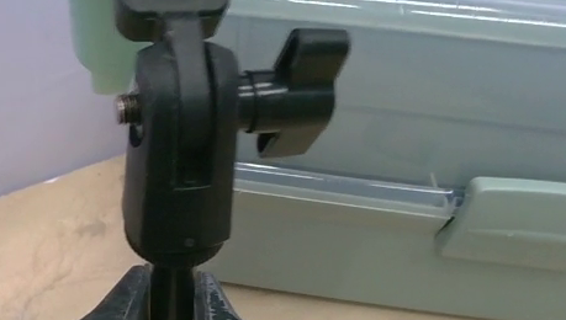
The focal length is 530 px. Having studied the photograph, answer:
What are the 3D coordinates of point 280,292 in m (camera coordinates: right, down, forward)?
(-0.003, 0.093, 0.370)

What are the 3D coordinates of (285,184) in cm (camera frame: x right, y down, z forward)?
(0.0, 1.3, 28.7)

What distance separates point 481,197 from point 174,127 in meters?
0.223

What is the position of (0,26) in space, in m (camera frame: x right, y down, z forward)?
(-0.189, -0.090, 0.336)

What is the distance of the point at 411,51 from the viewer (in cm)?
26.2

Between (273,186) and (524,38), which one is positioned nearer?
(524,38)

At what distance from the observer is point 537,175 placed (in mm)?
299

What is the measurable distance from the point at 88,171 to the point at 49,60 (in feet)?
0.341

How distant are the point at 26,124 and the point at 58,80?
43 millimetres

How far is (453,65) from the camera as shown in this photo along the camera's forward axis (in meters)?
0.265

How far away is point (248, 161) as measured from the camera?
0.293 m

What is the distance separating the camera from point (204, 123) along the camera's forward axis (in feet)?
0.292

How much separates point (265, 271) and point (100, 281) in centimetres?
11.5

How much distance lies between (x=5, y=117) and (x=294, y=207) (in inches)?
9.09

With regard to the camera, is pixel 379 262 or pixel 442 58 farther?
pixel 379 262

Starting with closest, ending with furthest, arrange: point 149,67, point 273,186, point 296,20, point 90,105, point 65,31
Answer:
point 149,67
point 296,20
point 273,186
point 65,31
point 90,105

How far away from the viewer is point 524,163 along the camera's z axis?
0.295 m

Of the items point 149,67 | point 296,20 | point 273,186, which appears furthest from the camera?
point 273,186

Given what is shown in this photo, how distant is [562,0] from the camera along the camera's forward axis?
27.4 cm

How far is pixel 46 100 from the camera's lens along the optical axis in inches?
15.20

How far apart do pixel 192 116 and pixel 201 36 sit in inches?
0.57

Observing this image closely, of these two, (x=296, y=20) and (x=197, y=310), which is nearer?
(x=197, y=310)

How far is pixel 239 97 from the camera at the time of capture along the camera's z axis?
0.095m
